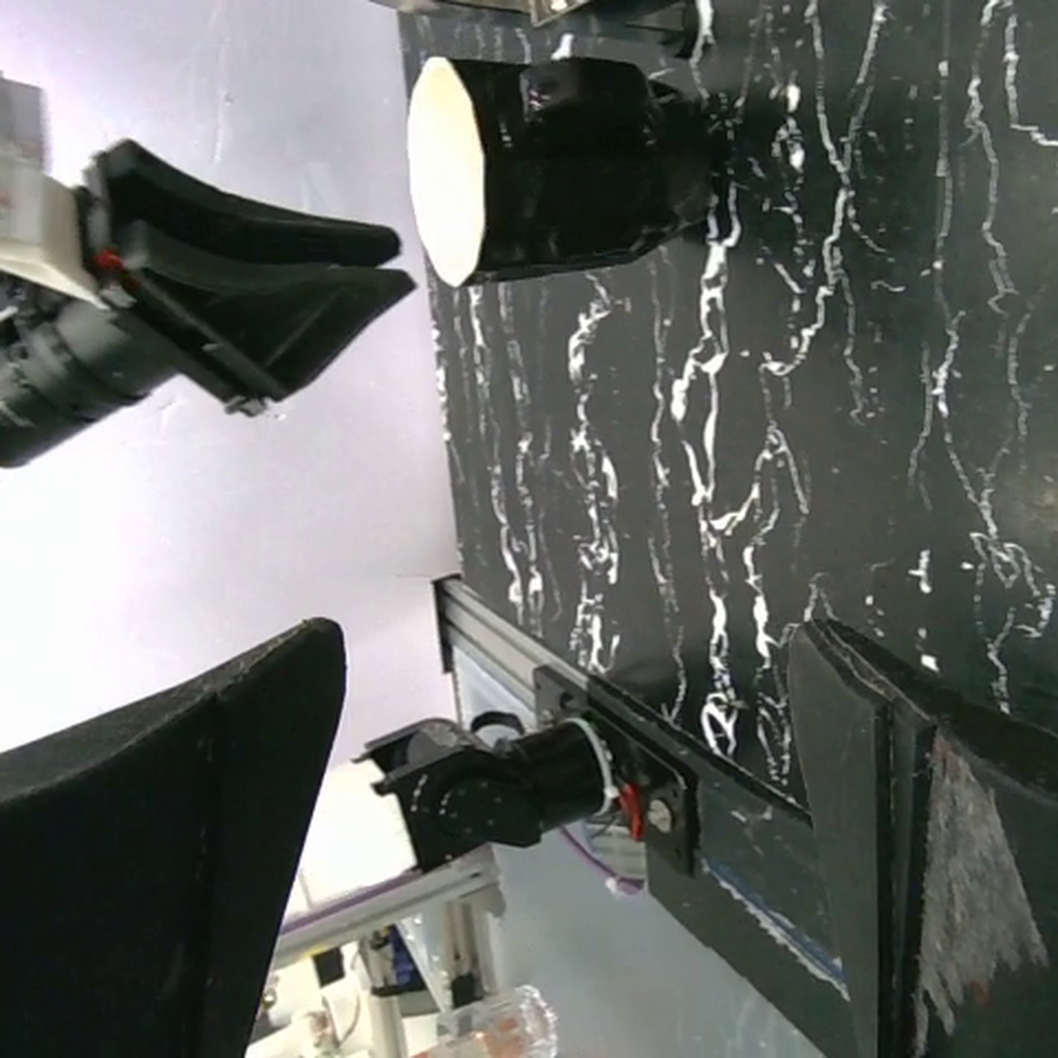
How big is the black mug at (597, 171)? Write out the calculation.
Real size: about 12.5 cm
Endpoints: (411, 171), (710, 171)
Size in pixels = 710 - 411 = 299 px
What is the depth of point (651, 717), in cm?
51.5
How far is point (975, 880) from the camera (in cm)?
8.1
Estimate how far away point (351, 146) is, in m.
0.693
